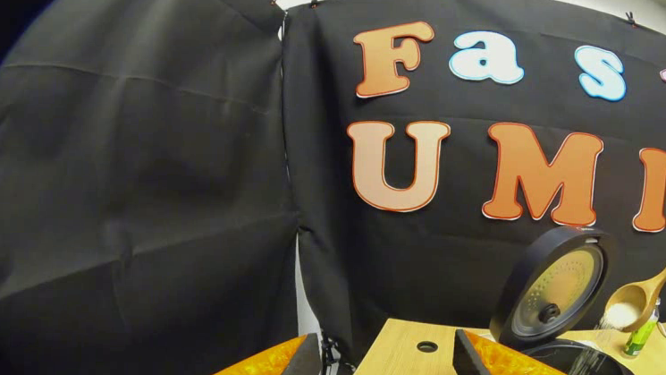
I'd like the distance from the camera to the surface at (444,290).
82.7 centimetres.
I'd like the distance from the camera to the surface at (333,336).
107.1 centimetres.
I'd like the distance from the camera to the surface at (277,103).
104.8 centimetres.
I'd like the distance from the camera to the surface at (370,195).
94.4 centimetres.
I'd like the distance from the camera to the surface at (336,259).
108.6 centimetres.
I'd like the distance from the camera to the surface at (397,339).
69.1 centimetres.
